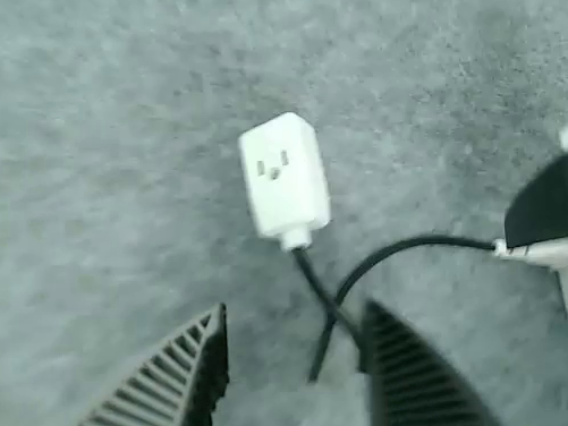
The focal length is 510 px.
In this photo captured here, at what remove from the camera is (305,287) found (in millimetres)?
221

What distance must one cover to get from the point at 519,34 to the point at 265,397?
10.32 inches

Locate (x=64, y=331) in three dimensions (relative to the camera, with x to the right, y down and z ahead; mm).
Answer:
(-83, 45, 192)

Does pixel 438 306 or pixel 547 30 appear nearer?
pixel 438 306

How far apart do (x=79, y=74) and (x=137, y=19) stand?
4.3cm

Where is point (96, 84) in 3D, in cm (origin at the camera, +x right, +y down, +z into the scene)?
(-8.5, -5.9, 23.6)

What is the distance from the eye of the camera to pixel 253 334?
0.208 meters

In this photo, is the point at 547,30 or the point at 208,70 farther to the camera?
the point at 547,30

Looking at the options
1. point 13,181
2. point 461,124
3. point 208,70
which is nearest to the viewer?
point 13,181

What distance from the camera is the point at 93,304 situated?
19.8 cm

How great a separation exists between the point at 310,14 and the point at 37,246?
0.604ft

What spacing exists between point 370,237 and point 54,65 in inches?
6.47

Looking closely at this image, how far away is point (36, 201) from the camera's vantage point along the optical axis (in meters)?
0.209

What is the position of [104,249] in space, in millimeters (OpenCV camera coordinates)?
(-73, 15, 207)

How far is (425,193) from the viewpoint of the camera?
10.03 inches

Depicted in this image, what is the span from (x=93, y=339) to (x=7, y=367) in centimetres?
3.0

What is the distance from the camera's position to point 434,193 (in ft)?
0.840

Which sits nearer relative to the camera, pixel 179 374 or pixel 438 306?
pixel 179 374

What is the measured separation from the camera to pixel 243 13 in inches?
10.74

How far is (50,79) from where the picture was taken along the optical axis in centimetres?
23.2

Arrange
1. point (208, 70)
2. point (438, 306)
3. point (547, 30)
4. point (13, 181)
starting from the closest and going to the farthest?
1. point (13, 181)
2. point (438, 306)
3. point (208, 70)
4. point (547, 30)

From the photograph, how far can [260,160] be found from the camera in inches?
8.69

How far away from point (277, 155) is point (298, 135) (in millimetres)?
13
